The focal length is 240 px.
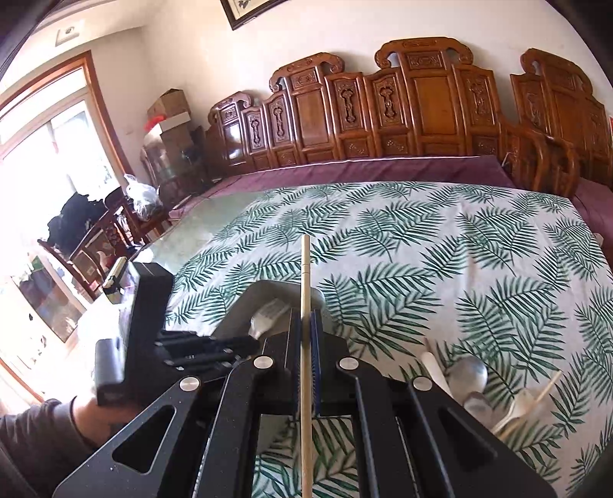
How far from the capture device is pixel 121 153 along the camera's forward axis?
1.52m

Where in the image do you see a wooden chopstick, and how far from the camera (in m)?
[305, 268], 0.140 m

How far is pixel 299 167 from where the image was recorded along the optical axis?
4.341 feet

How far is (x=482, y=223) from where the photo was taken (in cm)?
35.0

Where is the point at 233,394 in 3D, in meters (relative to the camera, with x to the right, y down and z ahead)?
(-0.022, 0.042, 0.062)

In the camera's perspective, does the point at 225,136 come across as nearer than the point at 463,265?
No

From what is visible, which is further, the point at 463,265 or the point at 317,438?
the point at 463,265

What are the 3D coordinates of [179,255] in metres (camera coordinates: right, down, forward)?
(-0.369, -0.010, 0.622)

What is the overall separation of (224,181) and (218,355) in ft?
5.71

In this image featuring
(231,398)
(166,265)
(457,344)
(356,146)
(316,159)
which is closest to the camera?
(231,398)

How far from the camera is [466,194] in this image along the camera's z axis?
1.426 ft

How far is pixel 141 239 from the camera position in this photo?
1.33 meters

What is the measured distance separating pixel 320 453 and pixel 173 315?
37.5 centimetres

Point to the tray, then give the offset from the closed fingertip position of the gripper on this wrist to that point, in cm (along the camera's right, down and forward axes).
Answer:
[240, 307], offset (-9.0, 3.0, 18.1)

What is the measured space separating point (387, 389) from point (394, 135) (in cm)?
125.1

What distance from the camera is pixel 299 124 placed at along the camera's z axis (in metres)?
1.28

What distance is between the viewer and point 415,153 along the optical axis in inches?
39.90

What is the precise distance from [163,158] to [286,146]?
1.10m

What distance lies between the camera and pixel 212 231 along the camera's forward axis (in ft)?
2.22
